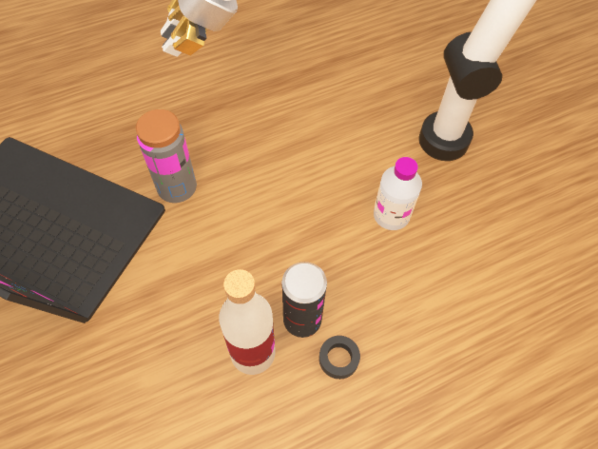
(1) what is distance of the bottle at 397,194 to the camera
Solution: roughly 0.774 m
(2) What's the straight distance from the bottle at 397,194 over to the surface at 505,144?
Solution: roughly 0.276 m
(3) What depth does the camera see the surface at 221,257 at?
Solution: roughly 0.828 m
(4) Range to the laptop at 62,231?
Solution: roughly 0.831 m
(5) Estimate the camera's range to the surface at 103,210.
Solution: roughly 0.850 m
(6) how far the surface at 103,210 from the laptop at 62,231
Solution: roughly 0.065 m
